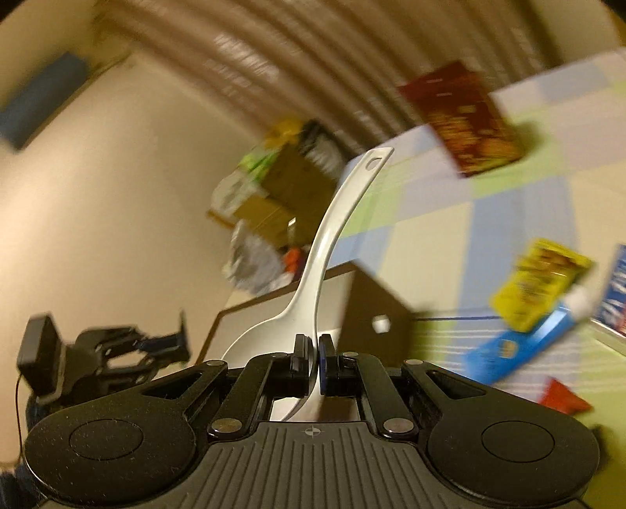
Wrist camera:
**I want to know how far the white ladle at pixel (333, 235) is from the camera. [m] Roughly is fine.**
0.15m

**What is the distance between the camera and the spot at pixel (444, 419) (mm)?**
56mm

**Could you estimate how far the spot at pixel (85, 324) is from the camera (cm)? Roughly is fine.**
126cm

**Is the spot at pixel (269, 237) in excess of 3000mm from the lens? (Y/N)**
N

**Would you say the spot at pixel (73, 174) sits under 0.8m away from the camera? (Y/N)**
N

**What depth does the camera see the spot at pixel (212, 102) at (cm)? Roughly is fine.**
171cm

